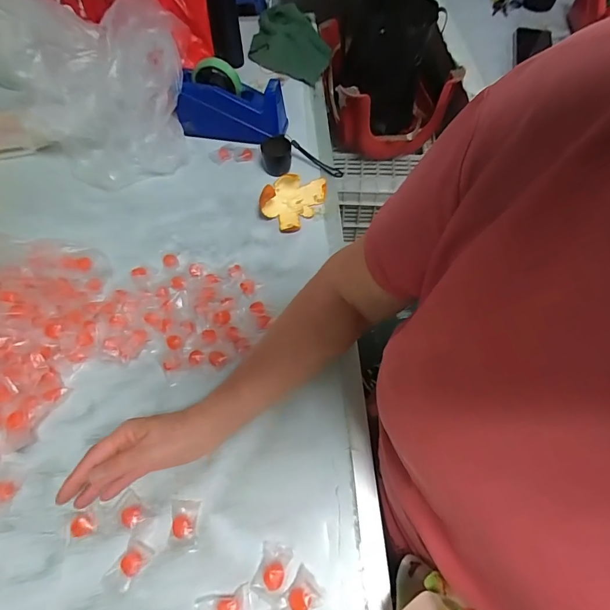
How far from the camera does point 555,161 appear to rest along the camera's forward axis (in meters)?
0.18

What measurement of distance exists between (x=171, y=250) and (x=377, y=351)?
403mm

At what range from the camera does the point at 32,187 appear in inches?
25.84

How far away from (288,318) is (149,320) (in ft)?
0.72

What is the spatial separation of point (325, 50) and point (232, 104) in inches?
14.00

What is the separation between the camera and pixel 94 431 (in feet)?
1.48

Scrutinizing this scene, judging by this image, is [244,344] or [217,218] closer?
[244,344]

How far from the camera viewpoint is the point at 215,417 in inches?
15.64

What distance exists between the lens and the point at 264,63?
835 millimetres

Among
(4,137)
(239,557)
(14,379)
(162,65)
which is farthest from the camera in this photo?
(4,137)

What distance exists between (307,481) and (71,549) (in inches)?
10.26

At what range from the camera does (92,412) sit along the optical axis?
0.47 meters

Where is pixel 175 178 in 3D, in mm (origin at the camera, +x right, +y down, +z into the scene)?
(-236, -231, 661)

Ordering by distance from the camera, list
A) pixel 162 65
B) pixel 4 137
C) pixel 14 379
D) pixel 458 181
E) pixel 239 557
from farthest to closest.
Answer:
pixel 4 137 > pixel 162 65 > pixel 14 379 > pixel 239 557 > pixel 458 181

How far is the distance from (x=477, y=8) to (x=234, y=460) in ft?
4.73

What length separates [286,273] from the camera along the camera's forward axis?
1.841 ft

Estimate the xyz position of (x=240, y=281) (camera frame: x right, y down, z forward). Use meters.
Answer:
(-0.097, -0.035, 0.546)

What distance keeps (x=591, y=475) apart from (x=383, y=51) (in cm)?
83.1

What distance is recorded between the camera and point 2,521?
40.5 centimetres

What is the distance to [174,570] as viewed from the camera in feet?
1.24

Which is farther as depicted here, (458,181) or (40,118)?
(40,118)

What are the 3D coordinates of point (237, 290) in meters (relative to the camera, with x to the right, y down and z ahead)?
(-0.102, -0.022, 0.552)
